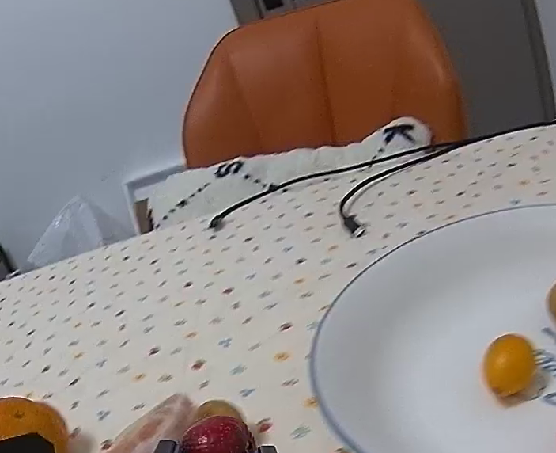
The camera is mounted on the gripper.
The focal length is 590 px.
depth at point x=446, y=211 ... 426 mm
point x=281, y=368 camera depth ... 306 mm
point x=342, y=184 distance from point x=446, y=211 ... 138 mm
